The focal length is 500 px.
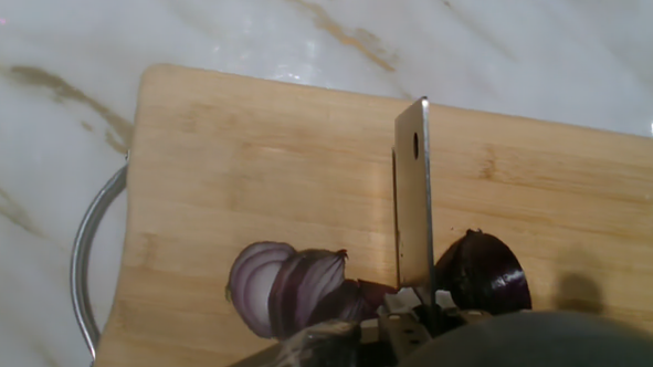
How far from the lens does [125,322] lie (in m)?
0.283

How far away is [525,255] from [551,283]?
0.85 inches

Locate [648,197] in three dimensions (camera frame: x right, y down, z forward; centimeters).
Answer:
(18.4, 0.8, 28.6)

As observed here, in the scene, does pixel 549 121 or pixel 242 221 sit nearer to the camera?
pixel 242 221

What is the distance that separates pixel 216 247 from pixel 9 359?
14.2 cm

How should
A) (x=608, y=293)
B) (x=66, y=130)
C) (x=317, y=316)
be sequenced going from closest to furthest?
1. (x=317, y=316)
2. (x=608, y=293)
3. (x=66, y=130)

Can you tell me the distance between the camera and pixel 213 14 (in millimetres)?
310

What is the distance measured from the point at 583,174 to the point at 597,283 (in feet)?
0.206

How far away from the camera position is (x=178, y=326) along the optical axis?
283 mm

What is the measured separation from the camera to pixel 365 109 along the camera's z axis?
0.947 ft

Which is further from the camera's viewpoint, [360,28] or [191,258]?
[360,28]

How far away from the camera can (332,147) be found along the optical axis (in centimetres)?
28.8

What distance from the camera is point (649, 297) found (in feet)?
0.930

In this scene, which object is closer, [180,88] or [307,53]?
[180,88]

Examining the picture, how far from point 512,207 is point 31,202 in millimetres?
284

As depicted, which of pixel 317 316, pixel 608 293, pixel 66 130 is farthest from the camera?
pixel 66 130

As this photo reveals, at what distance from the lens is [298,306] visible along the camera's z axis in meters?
0.249

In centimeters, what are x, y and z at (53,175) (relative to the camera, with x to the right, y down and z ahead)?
(-16.4, -0.5, 30.4)

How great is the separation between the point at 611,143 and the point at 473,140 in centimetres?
7.9

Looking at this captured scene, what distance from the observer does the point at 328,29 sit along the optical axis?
12.23 inches

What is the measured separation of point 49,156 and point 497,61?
10.98 inches

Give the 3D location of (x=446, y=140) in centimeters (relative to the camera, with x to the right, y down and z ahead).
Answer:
(6.9, -2.4, 28.8)

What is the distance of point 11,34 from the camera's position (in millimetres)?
309
